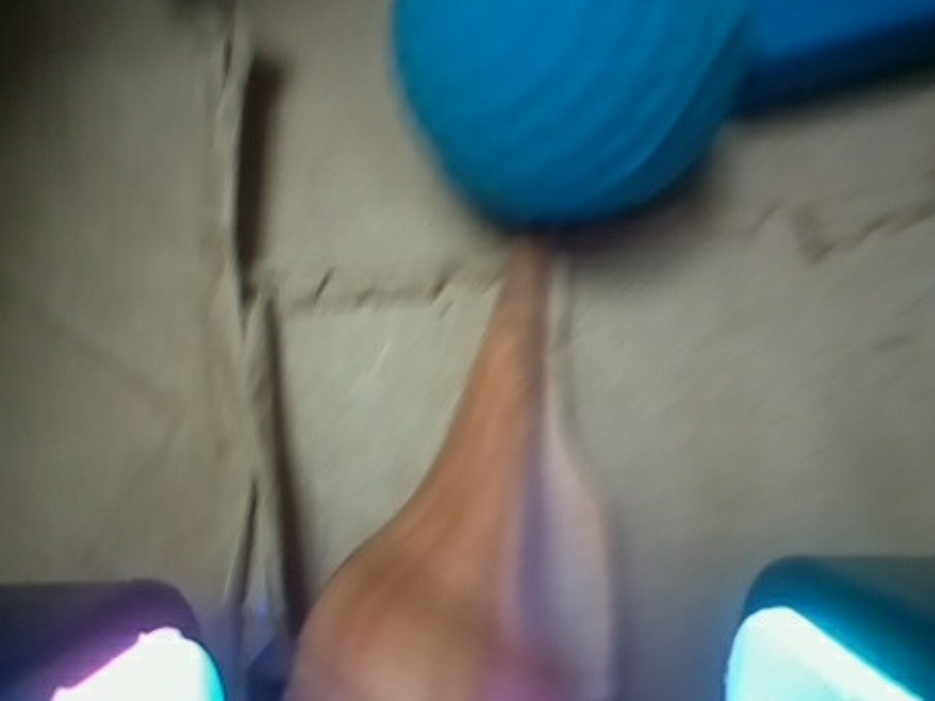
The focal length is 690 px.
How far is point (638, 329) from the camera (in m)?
0.09
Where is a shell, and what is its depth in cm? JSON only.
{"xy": [456, 652], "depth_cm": 6.6}
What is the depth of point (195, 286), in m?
0.10
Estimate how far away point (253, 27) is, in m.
0.10
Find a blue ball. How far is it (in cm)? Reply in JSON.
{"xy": [569, 15], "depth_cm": 7.1}
